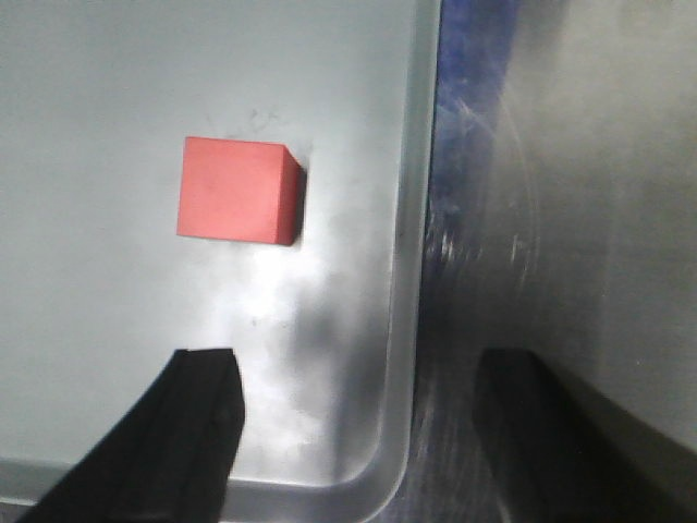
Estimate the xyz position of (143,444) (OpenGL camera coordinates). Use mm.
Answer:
(-33, -32, -86)

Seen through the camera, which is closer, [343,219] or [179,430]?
[179,430]

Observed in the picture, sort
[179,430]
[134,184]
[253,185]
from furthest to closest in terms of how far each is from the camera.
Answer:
[134,184]
[253,185]
[179,430]

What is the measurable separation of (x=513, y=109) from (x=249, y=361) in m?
0.152

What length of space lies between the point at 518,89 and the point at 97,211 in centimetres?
18.7

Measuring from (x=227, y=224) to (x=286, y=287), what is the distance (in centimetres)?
4.8

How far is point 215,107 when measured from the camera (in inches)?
9.11

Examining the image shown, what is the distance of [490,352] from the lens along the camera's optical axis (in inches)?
4.41

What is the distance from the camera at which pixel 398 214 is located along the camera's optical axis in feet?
0.735

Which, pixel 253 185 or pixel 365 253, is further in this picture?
pixel 365 253

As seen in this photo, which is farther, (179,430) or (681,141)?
(681,141)

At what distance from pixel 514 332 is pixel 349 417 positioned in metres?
0.076

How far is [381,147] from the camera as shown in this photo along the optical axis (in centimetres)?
22.5

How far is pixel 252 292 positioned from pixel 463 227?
0.092 metres

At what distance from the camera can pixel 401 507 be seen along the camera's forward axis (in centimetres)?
21.5

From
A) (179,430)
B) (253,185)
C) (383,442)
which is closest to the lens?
(179,430)

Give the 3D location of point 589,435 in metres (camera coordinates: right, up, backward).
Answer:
(0.037, -0.029, -0.083)

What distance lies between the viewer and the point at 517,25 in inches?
8.92

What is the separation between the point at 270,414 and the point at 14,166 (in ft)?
0.512

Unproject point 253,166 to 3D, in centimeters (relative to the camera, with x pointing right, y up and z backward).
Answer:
(-3.4, 2.7, -18.8)

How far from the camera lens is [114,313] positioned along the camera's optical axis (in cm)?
23.3

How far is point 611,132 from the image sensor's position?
22.3 cm

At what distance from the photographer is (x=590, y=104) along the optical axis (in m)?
0.224
